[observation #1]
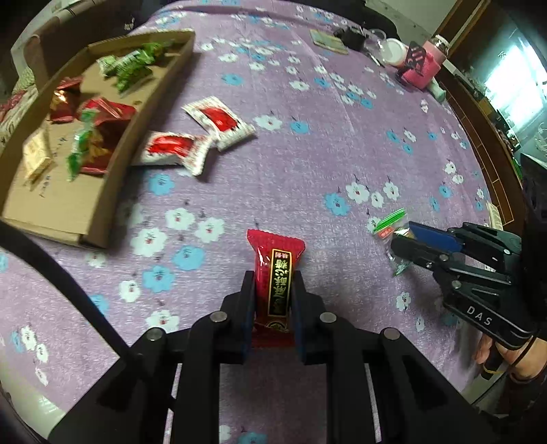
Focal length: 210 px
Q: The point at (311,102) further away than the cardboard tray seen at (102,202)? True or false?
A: True.
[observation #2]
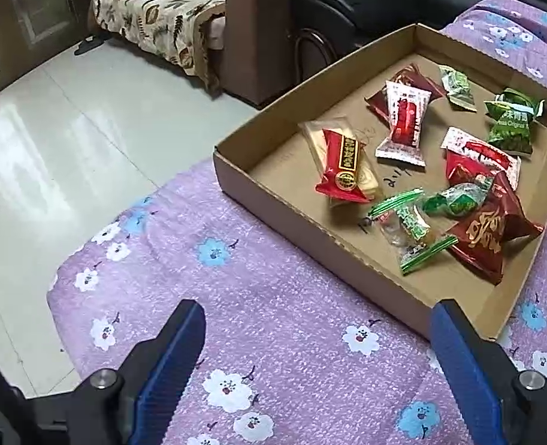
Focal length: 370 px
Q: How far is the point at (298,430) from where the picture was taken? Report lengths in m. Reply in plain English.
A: Estimated at 0.166 m.
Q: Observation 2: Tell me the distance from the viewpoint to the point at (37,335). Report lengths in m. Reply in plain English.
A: Maybe 1.000 m.
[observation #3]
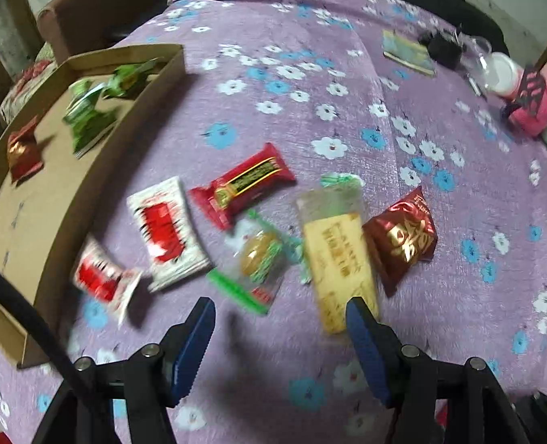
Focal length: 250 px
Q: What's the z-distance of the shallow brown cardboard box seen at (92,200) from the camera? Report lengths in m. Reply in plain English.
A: It's about 0.143 m away.
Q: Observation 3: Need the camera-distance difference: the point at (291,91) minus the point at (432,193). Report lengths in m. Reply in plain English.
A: Estimated 0.033 m.
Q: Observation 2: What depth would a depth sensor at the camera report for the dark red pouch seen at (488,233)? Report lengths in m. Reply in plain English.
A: Roughly 0.202 m.
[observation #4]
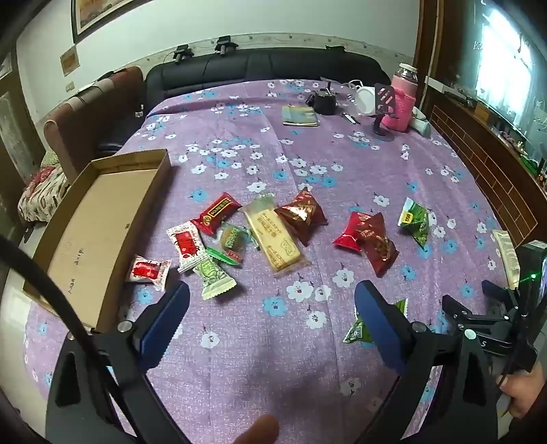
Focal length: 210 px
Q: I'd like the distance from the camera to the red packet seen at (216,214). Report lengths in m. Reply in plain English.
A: The red packet seen at (216,214) sits about 0.245 m away.
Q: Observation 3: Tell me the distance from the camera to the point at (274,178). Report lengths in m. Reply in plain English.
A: Approximately 0.155 m.
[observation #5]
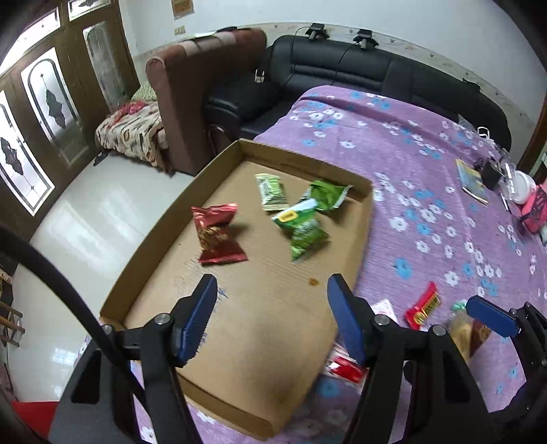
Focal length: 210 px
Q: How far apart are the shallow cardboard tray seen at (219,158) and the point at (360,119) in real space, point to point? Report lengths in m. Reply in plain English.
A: ~0.337 m
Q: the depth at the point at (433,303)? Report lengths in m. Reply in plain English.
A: Approximately 0.169 m.
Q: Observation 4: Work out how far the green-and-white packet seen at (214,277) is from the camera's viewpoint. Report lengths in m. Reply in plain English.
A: The camera is 0.188 m from the green-and-white packet seen at (214,277).
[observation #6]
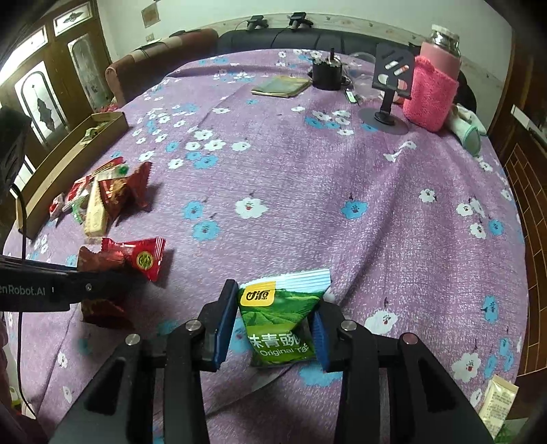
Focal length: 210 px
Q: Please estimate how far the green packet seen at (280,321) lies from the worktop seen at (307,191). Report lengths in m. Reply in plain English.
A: 0.120 m
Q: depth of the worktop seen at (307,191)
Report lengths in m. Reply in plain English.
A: Roughly 0.177 m.
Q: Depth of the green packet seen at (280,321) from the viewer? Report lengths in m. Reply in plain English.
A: I'd estimate 0.086 m.
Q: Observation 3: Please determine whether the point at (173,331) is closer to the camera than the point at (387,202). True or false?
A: True.
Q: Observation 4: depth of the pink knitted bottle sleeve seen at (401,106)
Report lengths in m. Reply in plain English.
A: Somewhere near 0.373 m.
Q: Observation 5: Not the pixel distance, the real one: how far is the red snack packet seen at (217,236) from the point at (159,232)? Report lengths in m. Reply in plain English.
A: Around 0.071 m, point to point.
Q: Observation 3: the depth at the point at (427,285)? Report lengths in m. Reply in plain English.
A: It's 0.142 m away.
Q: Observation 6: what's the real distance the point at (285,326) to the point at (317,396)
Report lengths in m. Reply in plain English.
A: I get 0.059 m.
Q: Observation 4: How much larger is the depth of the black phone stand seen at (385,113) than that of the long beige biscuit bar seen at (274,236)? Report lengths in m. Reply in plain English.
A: The black phone stand seen at (385,113) sits 0.148 m further back.
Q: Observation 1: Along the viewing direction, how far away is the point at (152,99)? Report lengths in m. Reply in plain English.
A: Approximately 0.138 m.
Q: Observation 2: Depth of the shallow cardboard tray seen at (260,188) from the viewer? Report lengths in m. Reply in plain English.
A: Roughly 0.215 m.
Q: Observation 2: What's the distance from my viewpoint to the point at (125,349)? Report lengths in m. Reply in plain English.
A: It's about 0.194 m away.
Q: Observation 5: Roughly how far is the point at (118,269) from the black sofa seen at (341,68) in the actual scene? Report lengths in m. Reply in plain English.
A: roughly 1.878 m
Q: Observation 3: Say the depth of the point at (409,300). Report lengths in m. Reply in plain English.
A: Around 0.138 m.
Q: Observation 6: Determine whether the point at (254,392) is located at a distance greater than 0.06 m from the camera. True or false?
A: True.
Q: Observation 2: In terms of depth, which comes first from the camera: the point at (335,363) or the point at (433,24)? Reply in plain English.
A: The point at (335,363), it seems.
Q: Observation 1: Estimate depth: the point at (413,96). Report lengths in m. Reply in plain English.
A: The depth is 0.329 m.
